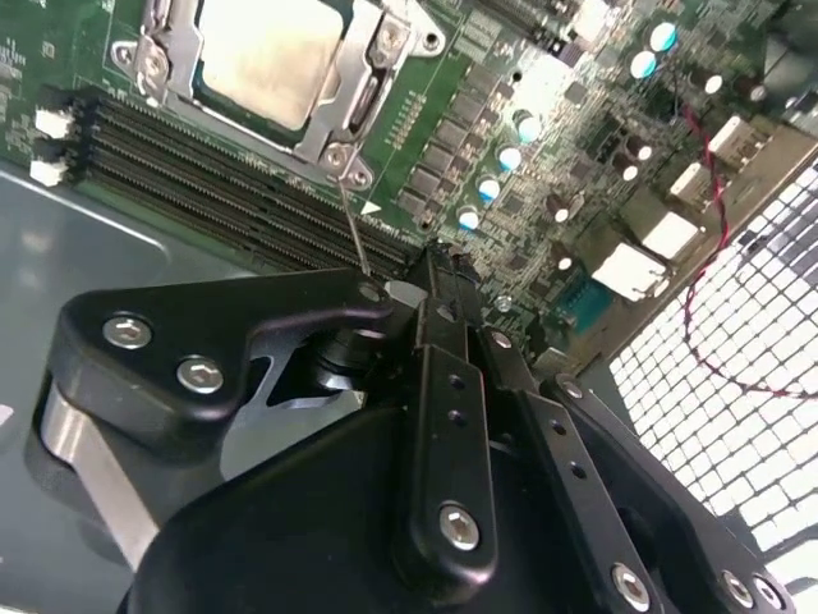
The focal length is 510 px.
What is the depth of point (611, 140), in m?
0.180
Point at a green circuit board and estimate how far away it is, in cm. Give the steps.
Pixel: (589, 101)
Edge pixels: (401, 70), (674, 179)
Span in the image = √((674 − 401)² + (179 − 70)²) = 294 px
True span ≈ 10.7 cm
Depth = focal length × true span ÷ span in the image = 510 × 10.7 ÷ 294 = 18.6 cm
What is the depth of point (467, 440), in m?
0.078
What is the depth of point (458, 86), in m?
0.180
